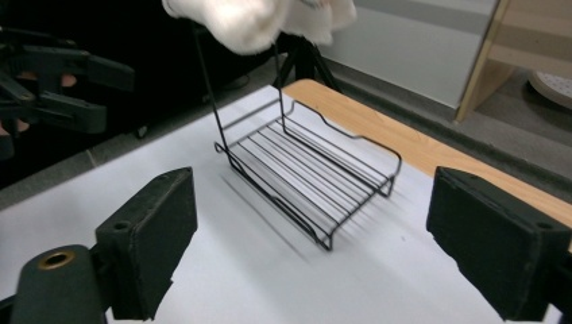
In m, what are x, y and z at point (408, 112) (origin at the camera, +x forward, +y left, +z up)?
(1.489, -0.625, 0.250)

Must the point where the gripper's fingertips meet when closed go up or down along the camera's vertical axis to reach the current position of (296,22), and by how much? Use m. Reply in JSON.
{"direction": "up", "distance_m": 0.097}

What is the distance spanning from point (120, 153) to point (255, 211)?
139.9 cm

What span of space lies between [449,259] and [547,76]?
1.637 m

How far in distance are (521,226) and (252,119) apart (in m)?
0.468

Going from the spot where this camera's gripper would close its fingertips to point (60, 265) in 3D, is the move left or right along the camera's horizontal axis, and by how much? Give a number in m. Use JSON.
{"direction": "left", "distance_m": 0.054}

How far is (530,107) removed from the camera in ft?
4.686

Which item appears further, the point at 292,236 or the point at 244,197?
the point at 244,197

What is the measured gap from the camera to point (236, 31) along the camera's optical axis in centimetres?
15.8

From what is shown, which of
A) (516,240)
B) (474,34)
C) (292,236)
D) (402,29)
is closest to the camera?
(516,240)

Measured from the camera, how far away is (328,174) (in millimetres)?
402

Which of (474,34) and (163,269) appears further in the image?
(474,34)

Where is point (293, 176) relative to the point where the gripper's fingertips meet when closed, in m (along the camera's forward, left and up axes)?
(0.294, -0.002, -0.013)

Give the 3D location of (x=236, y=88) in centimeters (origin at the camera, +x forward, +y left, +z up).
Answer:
(184.8, 30.6, 46.3)

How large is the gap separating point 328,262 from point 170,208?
26.0cm

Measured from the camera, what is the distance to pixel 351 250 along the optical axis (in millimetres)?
318

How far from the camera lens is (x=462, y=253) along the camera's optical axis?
0.083 meters

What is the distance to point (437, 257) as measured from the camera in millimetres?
304

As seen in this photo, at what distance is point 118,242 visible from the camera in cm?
6.3

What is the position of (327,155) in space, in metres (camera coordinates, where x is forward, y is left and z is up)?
(0.428, -0.061, 0.009)

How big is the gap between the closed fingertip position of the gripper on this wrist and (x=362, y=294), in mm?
221

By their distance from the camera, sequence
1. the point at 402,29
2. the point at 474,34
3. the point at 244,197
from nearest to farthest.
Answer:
1. the point at 244,197
2. the point at 474,34
3. the point at 402,29

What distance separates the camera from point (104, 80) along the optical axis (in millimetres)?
286

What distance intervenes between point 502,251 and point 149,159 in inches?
18.48

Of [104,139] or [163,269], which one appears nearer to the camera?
[163,269]

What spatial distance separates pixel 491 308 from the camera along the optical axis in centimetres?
26.4

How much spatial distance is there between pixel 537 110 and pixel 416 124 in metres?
0.592
